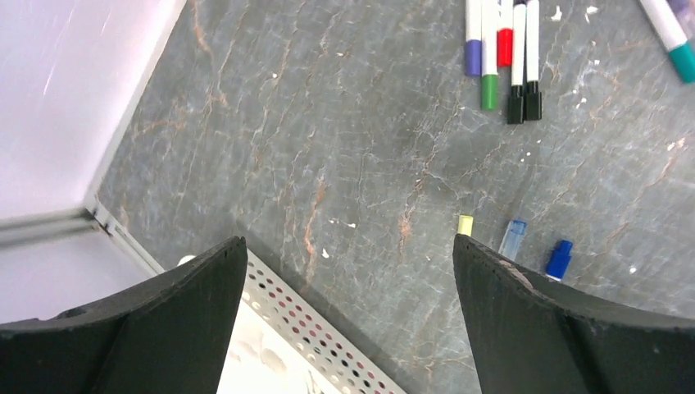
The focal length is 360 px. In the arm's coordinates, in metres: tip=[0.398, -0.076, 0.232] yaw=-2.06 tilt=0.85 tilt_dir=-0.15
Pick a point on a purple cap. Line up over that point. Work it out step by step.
Purple cap: pixel (474, 45)
Where the gripper would land: (429, 196)
Offset right in the image ~ 0.040 m
Offset up in the image ~ 0.137 m
Image right, in the arm's axes = (cos(yaw), sin(yaw)) = (cos(-2.06), sin(-2.06)) = (-0.470, -0.883)
Image up, in the arm's axes = (-sin(yaw), cos(yaw)) = (0.883, -0.470)
Move = offset right * image right + offset up * image up = 0.040 * (-0.470, -0.883) + 0.137 * (0.883, -0.470) = (0.102, -0.100) m
New position = tip + move = (0.398, -0.076) + (0.102, -0.100) = (0.500, -0.176) m
Distance to move = sqrt(0.102**2 + (-0.100)**2) = 0.143 m
Lined up before the move (within 0.02 m)? 0.143 >= 0.02, so no
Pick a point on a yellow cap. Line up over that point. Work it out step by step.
Yellow cap: pixel (464, 219)
Where the gripper would land: (429, 196)
Offset right in the image ~ 0.035 m
Offset up in the image ~ -0.020 m
Image right, in the arm's axes = (cos(yaw), sin(yaw)) = (cos(-2.06), sin(-2.06)) = (-0.470, -0.883)
Image up, in the arm's axes = (-sin(yaw), cos(yaw)) = (0.883, -0.470)
Move = offset right * image right + offset up * image up = 0.035 * (-0.470, -0.883) + (-0.020) * (0.883, -0.470) = (-0.034, -0.022) m
New position = tip + move = (0.398, -0.076) + (-0.034, -0.022) = (0.364, -0.098) m
Distance to move = sqrt((-0.034)**2 + (-0.022)**2) = 0.040 m
Lined up before the move (within 0.02 m)? 0.040 >= 0.02, so no
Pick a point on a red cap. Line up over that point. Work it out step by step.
Red cap: pixel (505, 34)
Where the gripper would land: (429, 196)
Offset right in the image ~ 0.066 m
Offset up in the image ~ 0.143 m
Image right, in the arm's axes = (cos(yaw), sin(yaw)) = (cos(-2.06), sin(-2.06)) = (-0.470, -0.883)
Image up, in the arm's axes = (-sin(yaw), cos(yaw)) = (0.883, -0.470)
Move = offset right * image right + offset up * image up = 0.066 * (-0.470, -0.883) + 0.143 * (0.883, -0.470) = (0.095, -0.125) m
New position = tip + move = (0.398, -0.076) + (0.095, -0.125) = (0.493, -0.201) m
Distance to move = sqrt(0.095**2 + (-0.125)**2) = 0.157 m
Lined up before the move (within 0.02 m)? 0.157 >= 0.02, so no
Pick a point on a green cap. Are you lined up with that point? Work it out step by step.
Green cap: pixel (491, 78)
Where the gripper would land: (429, 196)
Offset right in the image ~ 0.055 m
Offset up in the image ~ 0.107 m
Image right, in the arm's axes = (cos(yaw), sin(yaw)) = (cos(-2.06), sin(-2.06)) = (-0.470, -0.883)
Image up, in the arm's axes = (-sin(yaw), cos(yaw)) = (0.883, -0.470)
Move = offset right * image right + offset up * image up = 0.055 * (-0.470, -0.883) + 0.107 * (0.883, -0.470) = (0.069, -0.099) m
New position = tip + move = (0.398, -0.076) + (0.069, -0.099) = (0.467, -0.175) m
Distance to move = sqrt(0.069**2 + (-0.099)**2) = 0.121 m
Lined up (within 0.02 m)? 0.121 >= 0.02, so no
